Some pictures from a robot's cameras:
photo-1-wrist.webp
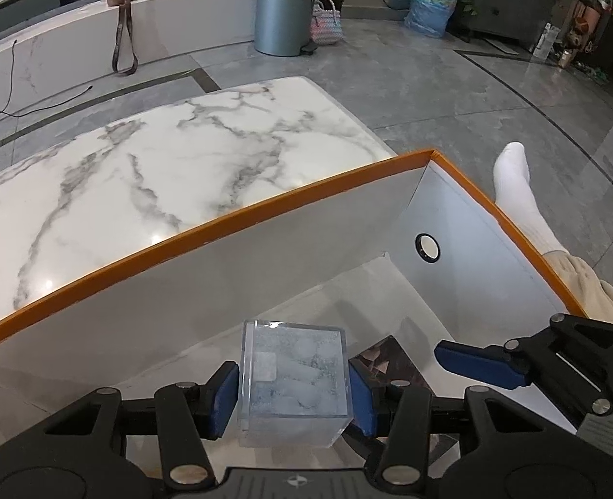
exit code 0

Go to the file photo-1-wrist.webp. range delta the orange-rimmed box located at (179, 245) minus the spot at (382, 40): -63.1 in
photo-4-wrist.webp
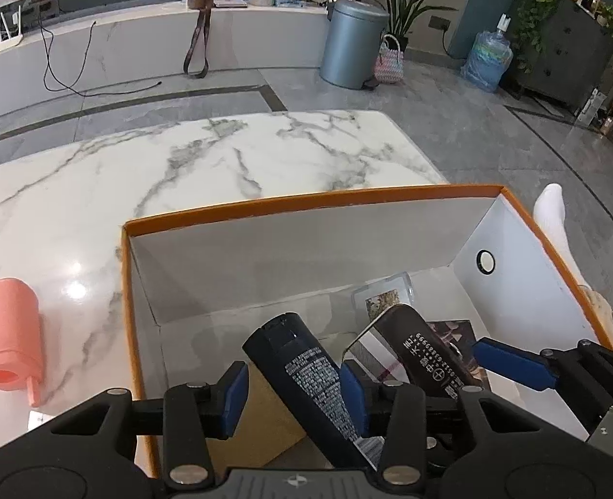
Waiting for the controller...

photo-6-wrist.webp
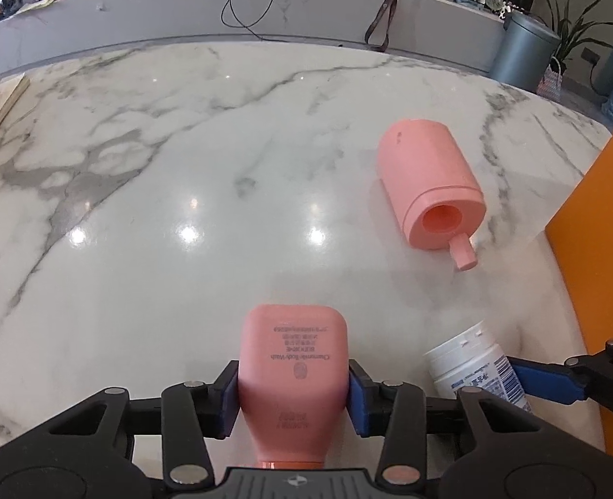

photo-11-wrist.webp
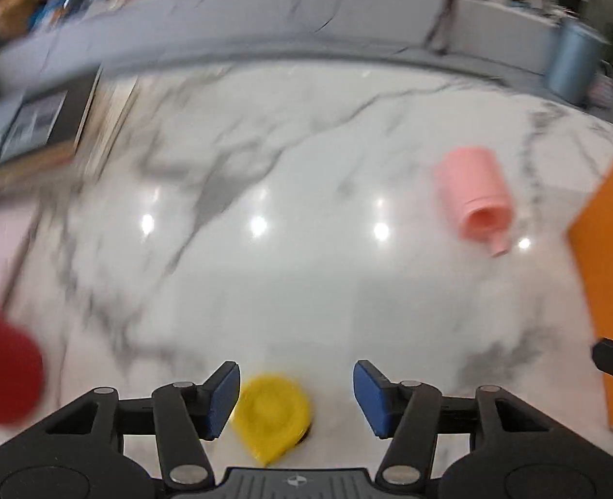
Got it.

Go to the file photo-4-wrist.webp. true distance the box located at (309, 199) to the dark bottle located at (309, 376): 4.1 in
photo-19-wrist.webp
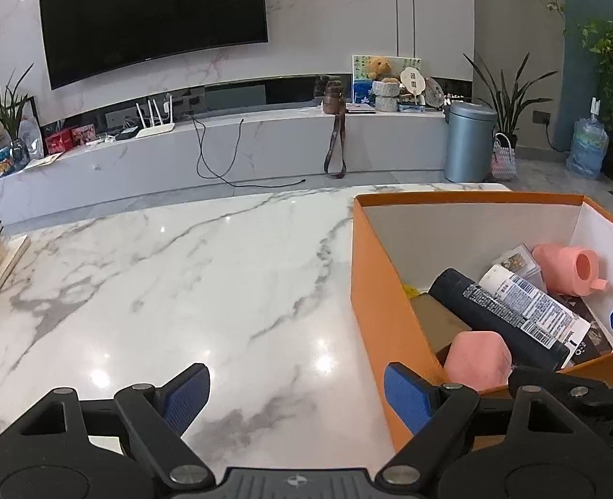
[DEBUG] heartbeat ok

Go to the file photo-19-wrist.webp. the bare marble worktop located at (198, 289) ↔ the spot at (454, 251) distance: 11.2 in
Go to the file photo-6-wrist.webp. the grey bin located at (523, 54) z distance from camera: 48.6 in
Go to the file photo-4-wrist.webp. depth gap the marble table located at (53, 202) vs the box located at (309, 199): 4.4 in
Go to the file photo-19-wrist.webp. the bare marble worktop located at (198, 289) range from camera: 15.8 in
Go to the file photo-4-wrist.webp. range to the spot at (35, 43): 38.2 in
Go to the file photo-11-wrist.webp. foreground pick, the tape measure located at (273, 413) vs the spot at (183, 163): the tape measure located at (273, 413)
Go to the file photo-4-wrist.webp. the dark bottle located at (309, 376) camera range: 7.8 in
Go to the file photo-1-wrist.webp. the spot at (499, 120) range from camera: 54.9 in
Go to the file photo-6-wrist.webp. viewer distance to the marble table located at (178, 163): 9.9 in
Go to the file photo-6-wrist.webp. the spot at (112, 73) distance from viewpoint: 13.3 in
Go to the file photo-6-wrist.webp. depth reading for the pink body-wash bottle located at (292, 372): 4.8 in
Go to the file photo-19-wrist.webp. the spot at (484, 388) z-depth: 8.1 in
